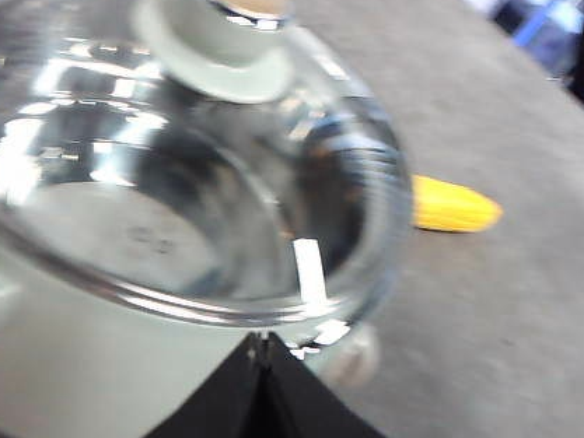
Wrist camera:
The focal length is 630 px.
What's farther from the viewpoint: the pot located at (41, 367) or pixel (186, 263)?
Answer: Pixel (186, 263), I'd say.
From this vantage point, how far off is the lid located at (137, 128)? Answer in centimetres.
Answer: I'd say 37.8 cm.
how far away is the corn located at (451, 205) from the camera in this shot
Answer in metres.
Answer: Estimated at 0.543 m.
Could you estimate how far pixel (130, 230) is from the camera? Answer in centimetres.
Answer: Approximately 37.7 cm.
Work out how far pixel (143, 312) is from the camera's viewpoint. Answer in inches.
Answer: I'd say 8.2 in.
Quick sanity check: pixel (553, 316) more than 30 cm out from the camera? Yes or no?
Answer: Yes.
